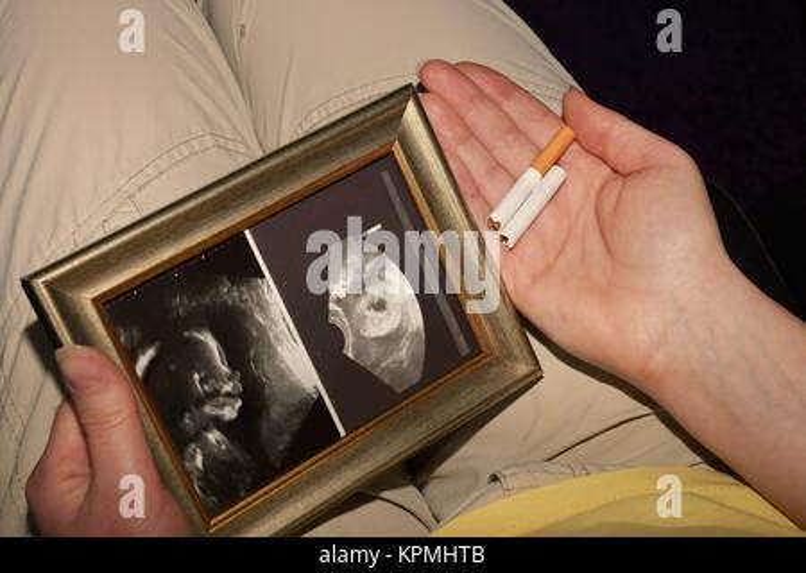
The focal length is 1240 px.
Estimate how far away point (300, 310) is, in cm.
49.4
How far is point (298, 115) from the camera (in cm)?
56.6
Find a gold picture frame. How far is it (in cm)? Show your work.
Position in the image: (257, 205)
Opposite edges: (27, 294), (518, 319)
Size in pixels = √((518 - 27)² + (319 - 294)²) = 492 px
True size ≈ 19.5 cm
Distance from the camera = focal length · true size / size in pixels = 1240 · 19.5 / 492 = 49.1 cm
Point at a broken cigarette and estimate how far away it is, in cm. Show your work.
Position in the image: (531, 178)
Opposite edges: (491, 228), (570, 128)
Size in pixels = √((570 - 491)² + (228 - 128)²) = 127 px
True size ≈ 5.5 cm
Distance from the camera = focal length · true size / size in pixels = 1240 · 5.5 / 127 = 53.7 cm
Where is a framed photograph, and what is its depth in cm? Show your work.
Position in the image: (300, 319)
Opposite edges: (135, 387), (482, 244)
Size in pixels = √((482 - 135)² + (387 - 244)²) = 375 px
True size ≈ 14.9 cm
Distance from the camera = focal length · true size / size in pixels = 1240 · 14.9 / 375 = 49.3 cm
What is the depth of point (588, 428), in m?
0.547
